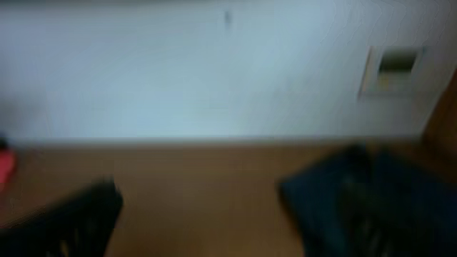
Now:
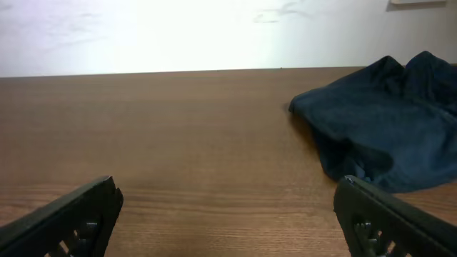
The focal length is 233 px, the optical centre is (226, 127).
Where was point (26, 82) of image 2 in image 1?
[48, 147]
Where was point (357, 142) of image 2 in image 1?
[327, 240]
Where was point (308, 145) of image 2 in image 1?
[293, 226]
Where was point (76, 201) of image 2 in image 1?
on the gripper
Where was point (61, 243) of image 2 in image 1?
on the gripper
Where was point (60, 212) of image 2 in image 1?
on the gripper
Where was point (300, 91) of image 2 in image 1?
[289, 165]
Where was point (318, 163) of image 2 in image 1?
[301, 246]
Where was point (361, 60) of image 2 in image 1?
[341, 132]
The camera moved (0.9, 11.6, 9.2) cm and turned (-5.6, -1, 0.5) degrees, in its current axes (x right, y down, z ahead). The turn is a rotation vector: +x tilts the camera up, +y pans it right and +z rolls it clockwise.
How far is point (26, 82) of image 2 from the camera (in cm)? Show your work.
Match in image 1: (48, 147)
Lens distortion: small
With the camera's turn undone = (48, 147) rotated by (5.6, 1, -0.5) degrees = (55, 126)
Parallax in y = 126 - 82 = 44 px
Pixels from centre = 126 - 127 = -1 px
Depth = (focal length * move down - pixels from centre * move ahead) / parallax = (233 * 11.6 - (-1) * 9.2) / 44 = (2702.8 - (-9.2)) / 44 = 2712 / 44 = 61.6 cm
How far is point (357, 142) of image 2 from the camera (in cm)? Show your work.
Match in image 1: (327, 240)
Lens distortion: small
With the camera's turn undone = (327, 240) rotated by (5.6, 1, -0.5) degrees = (328, 213)
Parallax in y = 213 - 142 = 71 px
Pixels from centre = 213 - 127 = 86 px
Depth = (focal length * move down - pixels from centre * move ahead) / parallax = (233 * 11.6 - 86 * 9.2) / 71 = (2702.8 - 791.2) / 71 = 1911.6 / 71 = 26.9 cm
